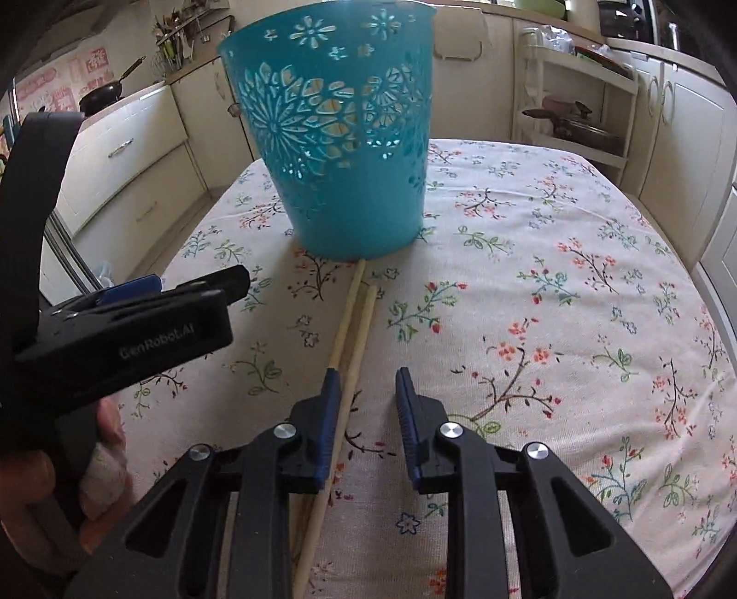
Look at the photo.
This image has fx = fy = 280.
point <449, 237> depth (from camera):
7.6 in
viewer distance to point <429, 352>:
5.4 in
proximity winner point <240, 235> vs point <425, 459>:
point <425, 459>
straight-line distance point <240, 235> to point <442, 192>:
7.3 in
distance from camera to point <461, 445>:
2.8 in
